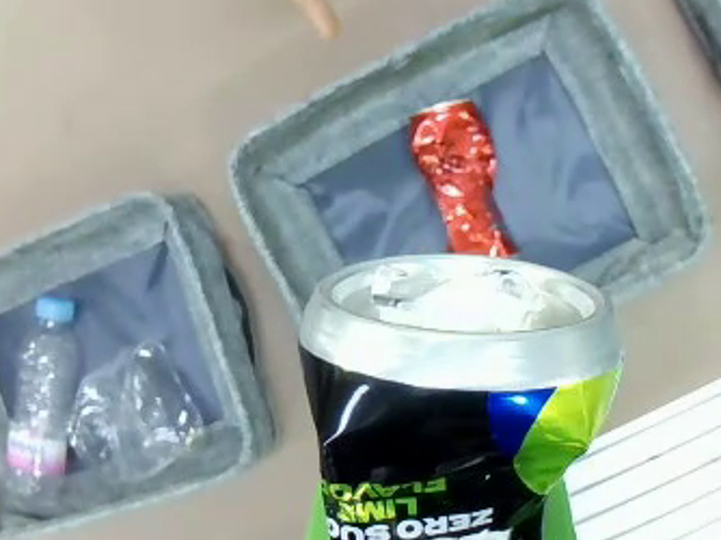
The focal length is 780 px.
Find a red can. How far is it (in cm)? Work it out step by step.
Location: (452, 139)
Edge pixels: (435, 193), (494, 173)
Span in the image = √((494 − 435)² + (193 − 173)²) = 62 px
True span ≈ 4.6 cm
Distance = focal length × true span ÷ span in the image = 780 × 4.6 ÷ 62 = 57.9 cm
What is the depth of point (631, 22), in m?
0.57
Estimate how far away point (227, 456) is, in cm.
59.4
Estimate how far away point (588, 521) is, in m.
0.75
